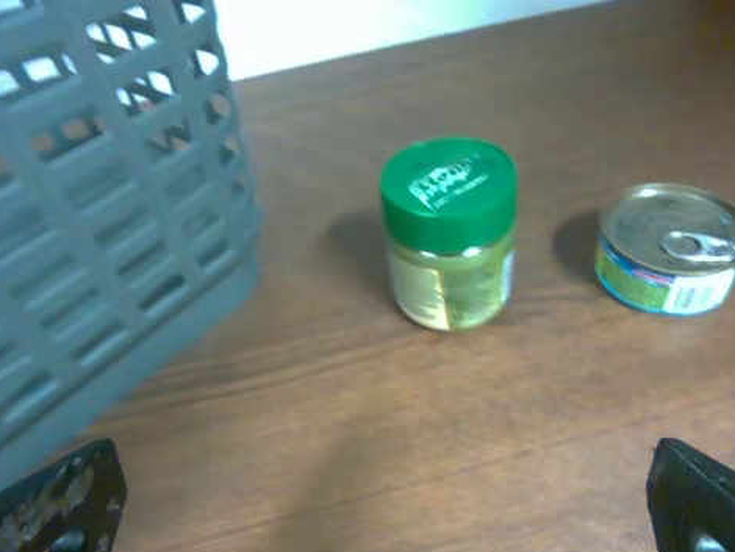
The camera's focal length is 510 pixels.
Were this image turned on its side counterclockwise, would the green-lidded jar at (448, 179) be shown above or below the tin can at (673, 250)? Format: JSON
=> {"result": "below"}
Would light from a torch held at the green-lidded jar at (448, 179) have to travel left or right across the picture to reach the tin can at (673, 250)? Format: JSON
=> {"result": "right"}
